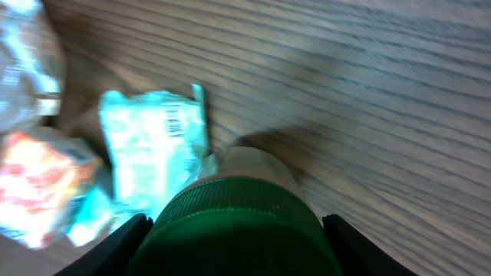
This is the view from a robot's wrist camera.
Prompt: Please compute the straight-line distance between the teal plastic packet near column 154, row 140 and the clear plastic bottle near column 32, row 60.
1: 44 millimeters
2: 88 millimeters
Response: 2: 88 millimeters

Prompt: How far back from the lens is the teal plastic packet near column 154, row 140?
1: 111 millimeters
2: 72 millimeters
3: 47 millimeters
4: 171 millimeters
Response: 4: 171 millimeters

